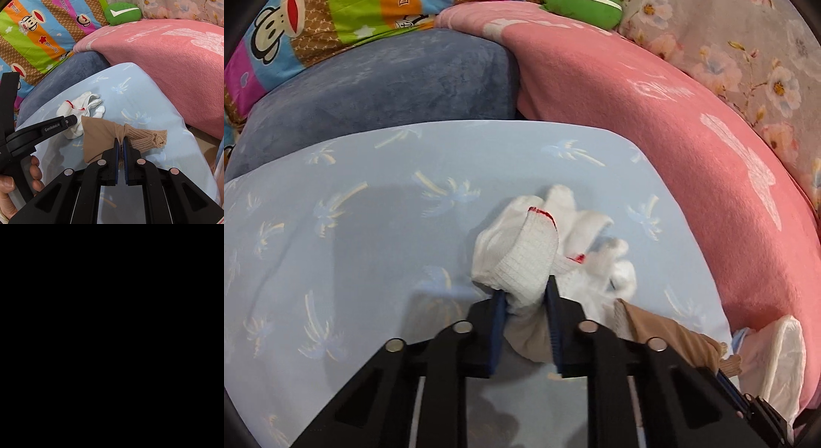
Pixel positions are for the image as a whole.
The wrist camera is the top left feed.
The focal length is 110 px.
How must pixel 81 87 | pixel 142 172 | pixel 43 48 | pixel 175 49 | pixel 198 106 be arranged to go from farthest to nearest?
pixel 43 48
pixel 81 87
pixel 198 106
pixel 175 49
pixel 142 172

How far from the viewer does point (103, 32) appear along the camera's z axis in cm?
63.4

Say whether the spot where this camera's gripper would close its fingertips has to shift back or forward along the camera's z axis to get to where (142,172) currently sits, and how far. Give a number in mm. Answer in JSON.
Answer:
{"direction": "back", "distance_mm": 59}

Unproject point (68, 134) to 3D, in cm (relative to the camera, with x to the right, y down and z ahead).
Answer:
(-8.0, 3.9, 18.0)

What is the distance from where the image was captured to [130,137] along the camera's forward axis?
118mm

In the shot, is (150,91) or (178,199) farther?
(150,91)

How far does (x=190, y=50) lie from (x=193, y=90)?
0.099 meters

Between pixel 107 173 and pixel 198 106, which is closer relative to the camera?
pixel 107 173

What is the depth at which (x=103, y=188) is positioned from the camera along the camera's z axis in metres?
0.111

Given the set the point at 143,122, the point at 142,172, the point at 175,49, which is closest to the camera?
the point at 142,172

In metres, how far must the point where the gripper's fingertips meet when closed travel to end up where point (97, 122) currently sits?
0.045

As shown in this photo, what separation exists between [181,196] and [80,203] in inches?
2.26

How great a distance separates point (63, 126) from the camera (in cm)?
12.3

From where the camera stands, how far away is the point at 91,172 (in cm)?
6.5

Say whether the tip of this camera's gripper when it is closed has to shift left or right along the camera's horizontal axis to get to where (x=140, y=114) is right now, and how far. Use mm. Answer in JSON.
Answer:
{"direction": "right", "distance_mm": 31}

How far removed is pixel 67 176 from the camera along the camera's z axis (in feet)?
0.198

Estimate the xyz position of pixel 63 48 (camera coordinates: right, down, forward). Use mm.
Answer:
(-428, -544, 725)

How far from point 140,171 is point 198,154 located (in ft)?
0.287

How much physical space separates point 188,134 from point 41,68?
97.9 cm

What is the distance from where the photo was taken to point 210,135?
22.0 centimetres

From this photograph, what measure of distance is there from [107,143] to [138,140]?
3.8cm

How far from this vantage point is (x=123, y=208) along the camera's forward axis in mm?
86

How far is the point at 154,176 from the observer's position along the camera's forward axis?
5.7 centimetres

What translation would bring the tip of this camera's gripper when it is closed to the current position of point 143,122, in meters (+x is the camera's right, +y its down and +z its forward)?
(0.034, -0.026, 0.021)

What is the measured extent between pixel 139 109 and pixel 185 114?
19.9cm

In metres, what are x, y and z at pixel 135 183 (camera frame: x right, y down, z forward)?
(0.016, 0.051, 0.062)

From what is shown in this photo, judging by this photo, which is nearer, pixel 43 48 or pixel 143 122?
pixel 143 122
